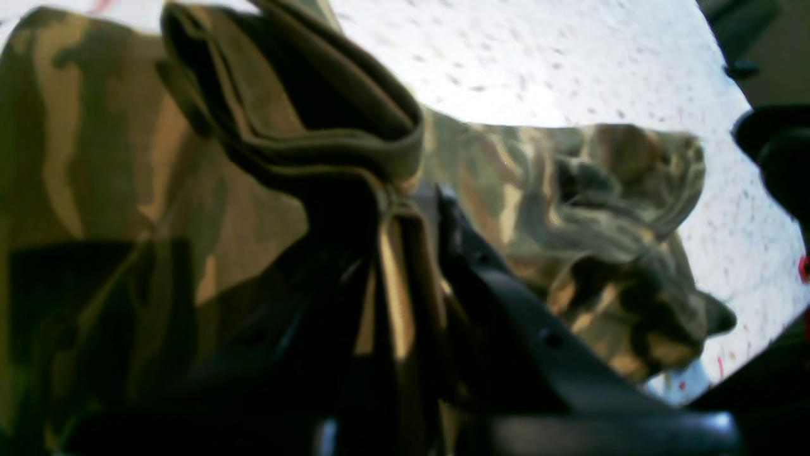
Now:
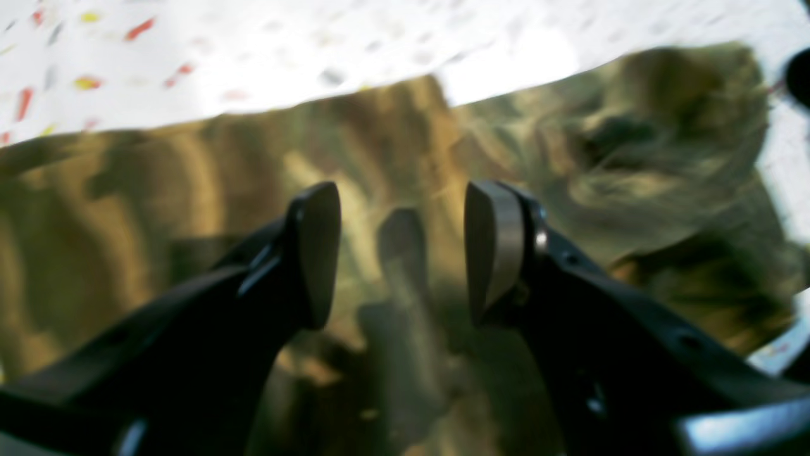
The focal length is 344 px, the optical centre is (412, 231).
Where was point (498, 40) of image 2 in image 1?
[511, 85]
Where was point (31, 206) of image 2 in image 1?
[122, 86]
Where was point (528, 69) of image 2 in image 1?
[530, 113]
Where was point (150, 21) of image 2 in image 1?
out of view
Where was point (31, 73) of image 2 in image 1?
out of view
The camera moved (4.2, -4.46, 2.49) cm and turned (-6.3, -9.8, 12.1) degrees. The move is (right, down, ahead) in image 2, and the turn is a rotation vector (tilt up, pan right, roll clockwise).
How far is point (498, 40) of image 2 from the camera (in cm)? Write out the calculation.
Same point in image 1: (511, 85)
Lens distortion: small
With the camera's turn undone = (511, 85) rotated by (6.3, 9.8, -12.1) degrees = (544, 0)
Shift in x = 544 - 498 = 46 px
Pixels from centre = 544 - 412 = 132 px
Depth = (focal length * move right - pixels from centre * move ahead) / shift = (344 * 4.2 - 132 * 2.49) / 46 = (1444.8 - 328.68) / 46 = 1116.12 / 46 = 24.3 cm
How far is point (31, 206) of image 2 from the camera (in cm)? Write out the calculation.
Same point in image 1: (122, 86)
Lens distortion: too large to triangulate
Estimated depth ≈ 13.4 cm
